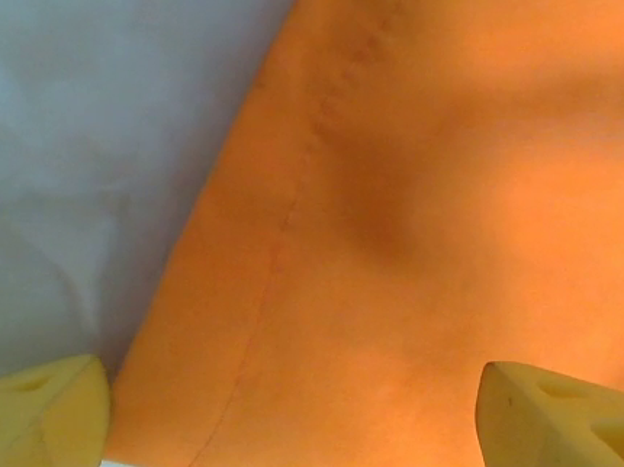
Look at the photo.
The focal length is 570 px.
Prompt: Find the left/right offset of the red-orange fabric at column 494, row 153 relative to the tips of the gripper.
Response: That's 4.3 cm to the right.

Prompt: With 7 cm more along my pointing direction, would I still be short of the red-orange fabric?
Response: Nope.

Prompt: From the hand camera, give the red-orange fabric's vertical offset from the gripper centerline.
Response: It's 2.3 cm up.

